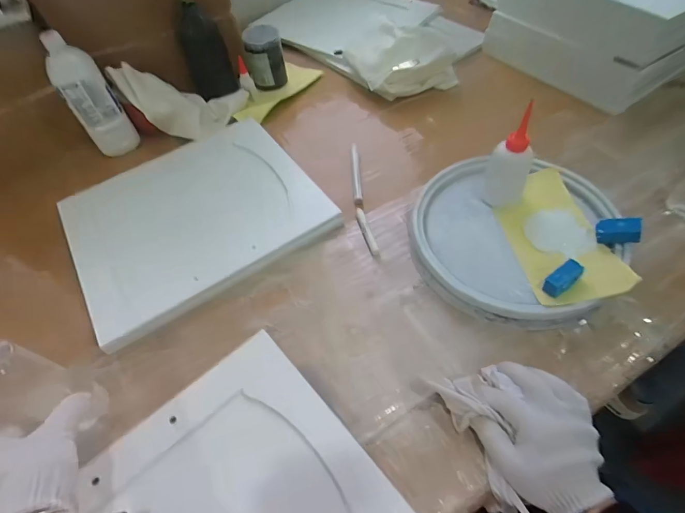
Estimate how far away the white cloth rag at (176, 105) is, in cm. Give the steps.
Endpoints: (104, 71), (246, 103)
Actual size: about 29.6 cm
Apparent size = sqrt((246 - 104)^2 + (103 - 71)^2) = 146 px
Focal length: about 380 px
Depth = focal length * actual size / apparent size = 380 * 29.6 / 146 = 77.0 cm
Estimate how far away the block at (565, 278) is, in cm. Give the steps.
Endpoints: (545, 293), (580, 263)
Actual size: about 6.0 cm
Apparent size = sqrt((580 - 545)^2 + (293 - 263)^2) = 46 px
Depth = focal length * actual size / apparent size = 380 * 6.0 / 46 = 49.6 cm
